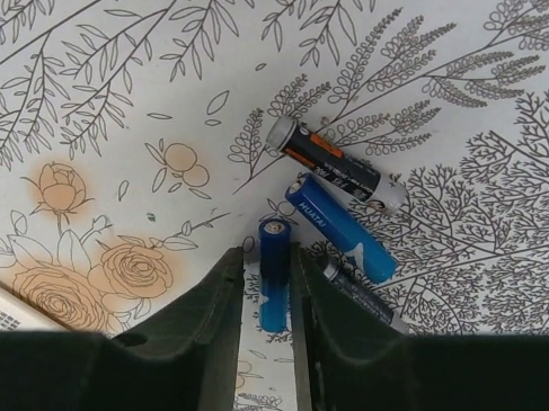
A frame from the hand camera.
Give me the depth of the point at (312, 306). 9.7 cm
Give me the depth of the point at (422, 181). 13.2 cm
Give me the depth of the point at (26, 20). 11.7 cm
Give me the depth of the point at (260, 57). 11.7 cm
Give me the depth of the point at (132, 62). 12.1 cm
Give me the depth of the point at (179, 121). 12.9 cm
